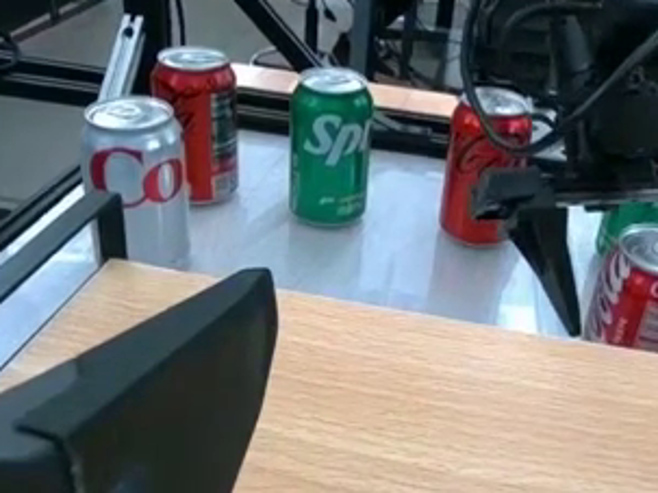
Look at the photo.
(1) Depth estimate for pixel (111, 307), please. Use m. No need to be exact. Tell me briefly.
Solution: Depth: 0.29 m.
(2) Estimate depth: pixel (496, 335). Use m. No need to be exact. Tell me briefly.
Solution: 0.28 m from the camera.
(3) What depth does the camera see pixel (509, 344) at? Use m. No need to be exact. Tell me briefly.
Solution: Around 0.27 m.
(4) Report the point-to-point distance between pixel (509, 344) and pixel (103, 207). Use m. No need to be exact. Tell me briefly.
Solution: The distance is about 0.17 m.
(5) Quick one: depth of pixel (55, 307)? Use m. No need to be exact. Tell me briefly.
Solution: That's 0.30 m.
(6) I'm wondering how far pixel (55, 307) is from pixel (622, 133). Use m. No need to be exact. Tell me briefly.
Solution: Estimated: 0.29 m.
